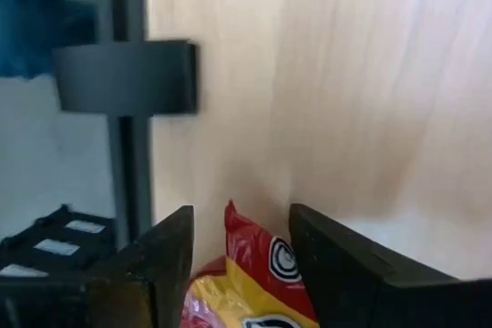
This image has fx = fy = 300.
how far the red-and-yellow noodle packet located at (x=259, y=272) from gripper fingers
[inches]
0.9
